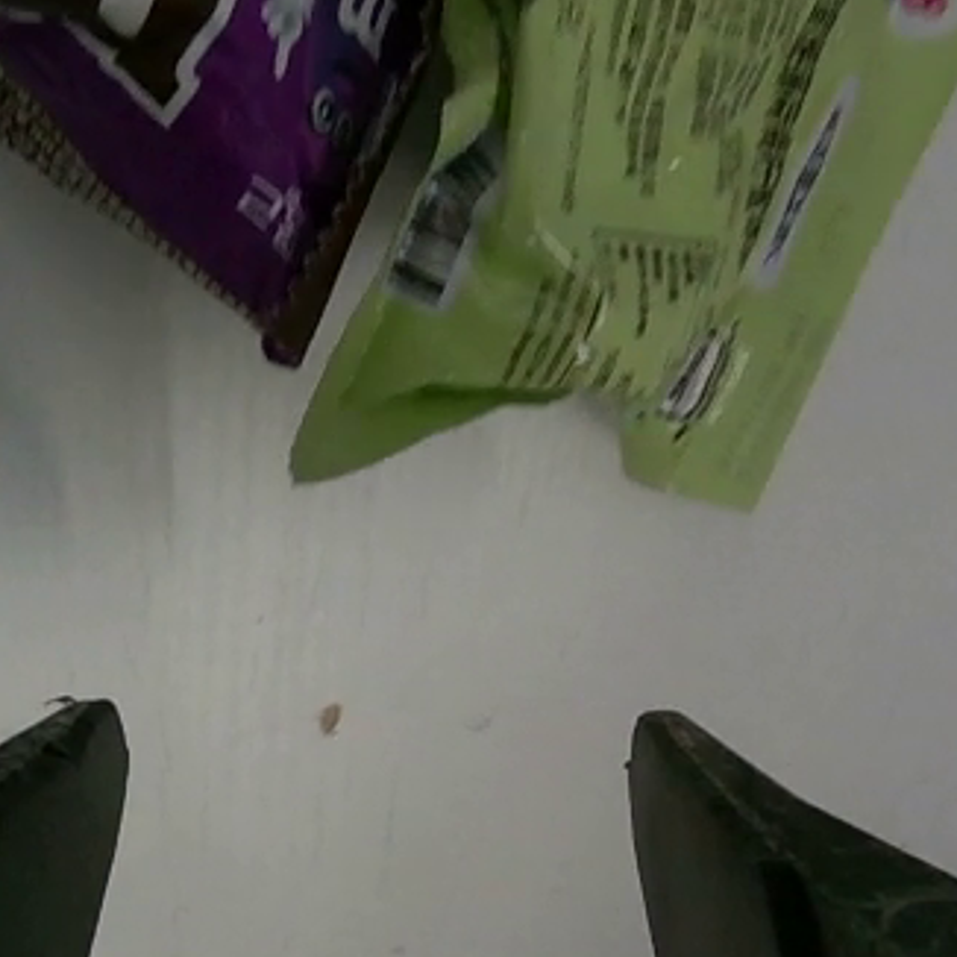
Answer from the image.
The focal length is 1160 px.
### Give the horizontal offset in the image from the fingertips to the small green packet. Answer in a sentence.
To be in line with the small green packet, the fingertips should slide 0.041 metres to the right.

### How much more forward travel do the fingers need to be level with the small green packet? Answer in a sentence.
The along-axis distance from the fingertips to the small green packet works out to 0.055 metres.

